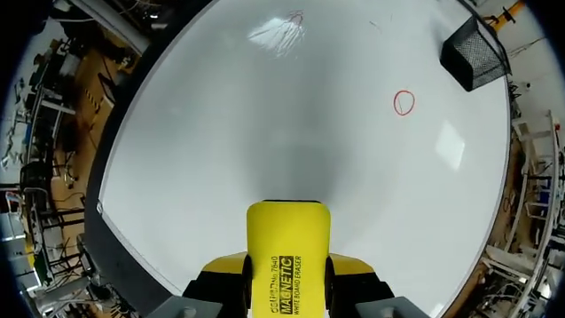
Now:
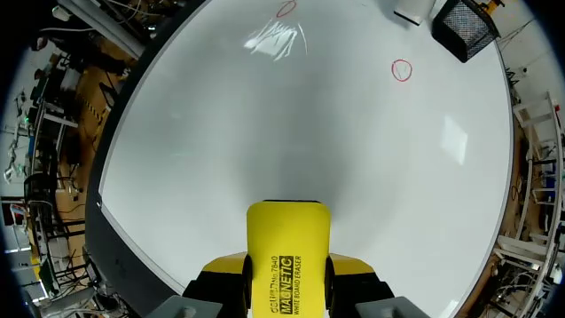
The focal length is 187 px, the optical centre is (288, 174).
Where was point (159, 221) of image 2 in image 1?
[161, 236]
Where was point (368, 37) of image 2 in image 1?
[374, 63]
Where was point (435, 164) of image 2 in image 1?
[423, 199]
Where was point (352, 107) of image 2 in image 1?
[349, 143]
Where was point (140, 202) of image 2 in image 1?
[142, 215]
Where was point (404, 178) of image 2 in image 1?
[390, 213]
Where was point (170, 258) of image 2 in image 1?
[172, 269]
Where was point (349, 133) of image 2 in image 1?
[343, 170]
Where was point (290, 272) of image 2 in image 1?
moved
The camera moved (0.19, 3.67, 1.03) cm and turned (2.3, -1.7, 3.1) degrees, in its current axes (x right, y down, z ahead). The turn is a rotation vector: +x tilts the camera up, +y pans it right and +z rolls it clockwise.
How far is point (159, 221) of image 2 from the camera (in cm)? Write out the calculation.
Same point in image 1: (161, 236)
Lens distortion: too large to triangulate
Depth by eye ≈ 17.1 cm
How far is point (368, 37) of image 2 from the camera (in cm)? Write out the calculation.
Same point in image 1: (374, 63)
Lens distortion: too large to triangulate
Depth by eye ≈ 16.4 cm
